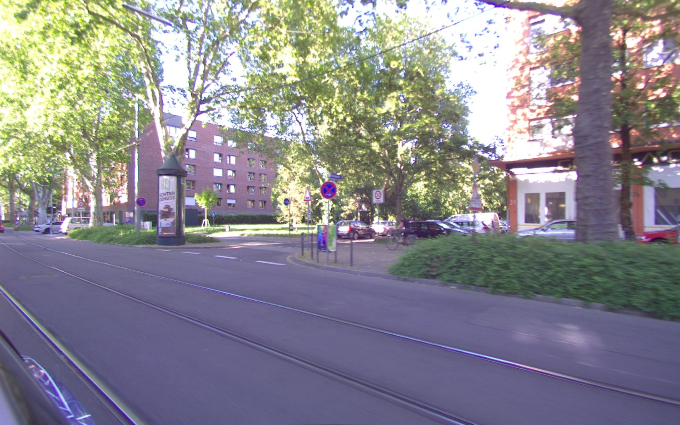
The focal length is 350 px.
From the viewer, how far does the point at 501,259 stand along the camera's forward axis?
25.3 ft

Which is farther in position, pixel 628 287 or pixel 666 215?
pixel 666 215

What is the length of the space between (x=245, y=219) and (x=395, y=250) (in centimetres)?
5424

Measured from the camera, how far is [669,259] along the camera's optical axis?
6.39 m

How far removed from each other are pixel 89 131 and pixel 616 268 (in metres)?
44.6

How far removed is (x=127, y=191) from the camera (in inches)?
2354

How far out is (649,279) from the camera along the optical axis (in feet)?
19.9

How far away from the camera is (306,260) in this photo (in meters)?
12.7

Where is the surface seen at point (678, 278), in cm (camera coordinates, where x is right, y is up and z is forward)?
(585, -111, 601)

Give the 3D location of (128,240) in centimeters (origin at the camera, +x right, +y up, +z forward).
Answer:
(-1307, -178, 2239)

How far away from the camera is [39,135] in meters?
27.9

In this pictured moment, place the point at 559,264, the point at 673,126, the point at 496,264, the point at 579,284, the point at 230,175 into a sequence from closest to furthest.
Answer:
the point at 579,284
the point at 559,264
the point at 496,264
the point at 673,126
the point at 230,175

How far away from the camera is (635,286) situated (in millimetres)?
6130

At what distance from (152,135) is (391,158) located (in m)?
54.7

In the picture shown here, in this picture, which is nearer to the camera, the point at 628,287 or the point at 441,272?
the point at 628,287

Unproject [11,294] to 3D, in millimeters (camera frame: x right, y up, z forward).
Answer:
(-6593, -1651, 7198)

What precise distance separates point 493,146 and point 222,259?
13.8 metres

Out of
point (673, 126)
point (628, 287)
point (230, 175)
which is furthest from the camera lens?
point (230, 175)

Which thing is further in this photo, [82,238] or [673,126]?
[82,238]

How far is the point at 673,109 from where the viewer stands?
11.8 metres

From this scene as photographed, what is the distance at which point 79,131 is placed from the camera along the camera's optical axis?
32.4m

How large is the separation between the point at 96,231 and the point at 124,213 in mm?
34421

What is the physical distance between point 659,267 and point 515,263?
2.33 metres
